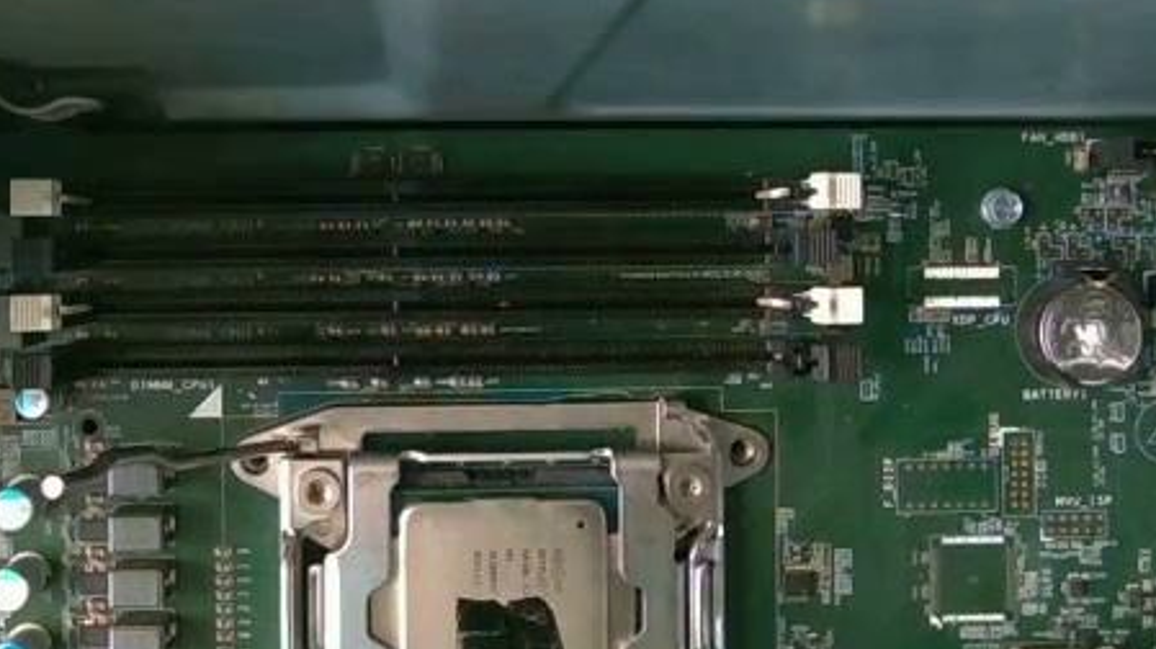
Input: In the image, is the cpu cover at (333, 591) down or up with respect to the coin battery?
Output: down
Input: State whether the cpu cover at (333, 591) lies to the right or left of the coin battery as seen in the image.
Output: left
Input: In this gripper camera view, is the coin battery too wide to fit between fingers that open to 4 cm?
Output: no
